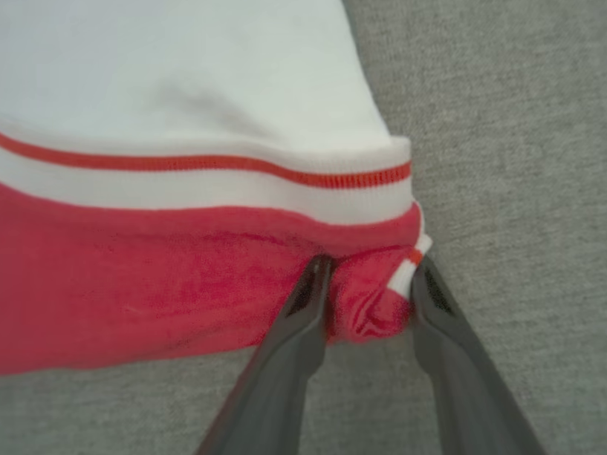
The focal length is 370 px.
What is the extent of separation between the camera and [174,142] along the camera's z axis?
4.17 inches

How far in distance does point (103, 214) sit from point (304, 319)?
0.212 ft

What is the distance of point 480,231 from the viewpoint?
88 millimetres

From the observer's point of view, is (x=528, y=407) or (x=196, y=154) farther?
(x=196, y=154)

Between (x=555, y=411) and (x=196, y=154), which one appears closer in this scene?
(x=555, y=411)

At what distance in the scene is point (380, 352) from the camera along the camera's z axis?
89mm

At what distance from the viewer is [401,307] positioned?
0.083m

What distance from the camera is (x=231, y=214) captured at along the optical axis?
0.318 ft

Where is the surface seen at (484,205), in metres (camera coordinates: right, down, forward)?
(0.046, -0.006, 0.089)

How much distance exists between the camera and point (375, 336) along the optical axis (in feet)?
0.281

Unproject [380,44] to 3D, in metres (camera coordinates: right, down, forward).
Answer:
(0.022, -0.053, 0.105)

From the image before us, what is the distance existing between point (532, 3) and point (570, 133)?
4.1 centimetres

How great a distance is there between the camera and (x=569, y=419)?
0.075 meters

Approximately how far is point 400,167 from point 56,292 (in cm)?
9.7

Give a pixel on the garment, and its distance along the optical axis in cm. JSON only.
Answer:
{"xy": [65, 295], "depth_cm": 10.6}

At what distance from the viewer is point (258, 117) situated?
0.099 m

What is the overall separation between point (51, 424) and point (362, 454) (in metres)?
0.085
